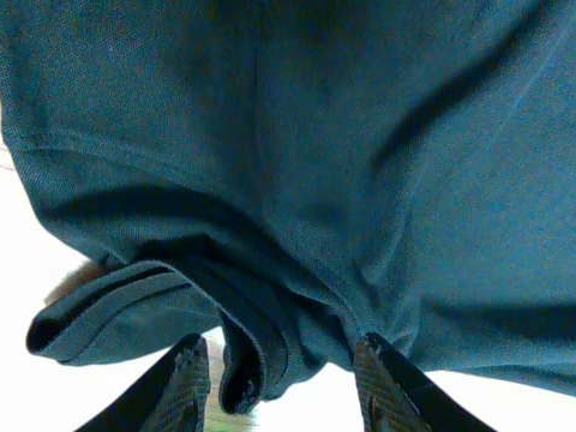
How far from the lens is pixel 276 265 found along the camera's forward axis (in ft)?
0.57

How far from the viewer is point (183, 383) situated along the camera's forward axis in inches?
2.88

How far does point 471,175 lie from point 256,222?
0.315ft

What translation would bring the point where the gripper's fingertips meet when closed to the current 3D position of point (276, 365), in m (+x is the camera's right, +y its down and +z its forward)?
(-0.003, 0.032, 0.075)

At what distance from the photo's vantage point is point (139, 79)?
0.483 feet

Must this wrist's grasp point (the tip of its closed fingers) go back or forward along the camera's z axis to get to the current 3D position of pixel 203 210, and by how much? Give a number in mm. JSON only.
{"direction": "forward", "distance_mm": 71}

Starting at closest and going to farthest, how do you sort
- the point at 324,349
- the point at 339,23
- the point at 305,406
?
the point at 339,23 < the point at 324,349 < the point at 305,406

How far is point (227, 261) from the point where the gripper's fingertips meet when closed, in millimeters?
82

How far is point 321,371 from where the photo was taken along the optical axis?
207mm

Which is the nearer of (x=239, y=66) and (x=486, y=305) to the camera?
(x=239, y=66)

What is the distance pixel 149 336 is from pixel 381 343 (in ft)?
0.44

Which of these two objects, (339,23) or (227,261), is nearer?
(339,23)

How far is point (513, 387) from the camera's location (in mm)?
221

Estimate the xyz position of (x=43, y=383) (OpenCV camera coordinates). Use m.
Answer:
(-0.126, 0.086, 0.197)

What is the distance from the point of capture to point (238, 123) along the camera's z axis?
0.16m

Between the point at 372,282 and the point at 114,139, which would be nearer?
the point at 114,139

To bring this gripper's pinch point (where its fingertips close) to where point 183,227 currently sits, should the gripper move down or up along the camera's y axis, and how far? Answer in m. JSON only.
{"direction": "up", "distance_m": 0.029}

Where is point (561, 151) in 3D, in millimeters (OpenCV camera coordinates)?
(119, -28, 170)

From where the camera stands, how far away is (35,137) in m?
0.15

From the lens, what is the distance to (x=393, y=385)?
67 mm

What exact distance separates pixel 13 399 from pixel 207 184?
0.520ft

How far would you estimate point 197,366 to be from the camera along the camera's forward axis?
0.09m

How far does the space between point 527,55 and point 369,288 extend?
114 mm

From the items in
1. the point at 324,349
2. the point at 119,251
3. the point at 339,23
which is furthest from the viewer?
the point at 324,349

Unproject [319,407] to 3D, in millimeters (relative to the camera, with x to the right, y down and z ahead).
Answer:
(17, 106, 216)

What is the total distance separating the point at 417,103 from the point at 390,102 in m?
0.01

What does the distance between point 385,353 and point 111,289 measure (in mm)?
128
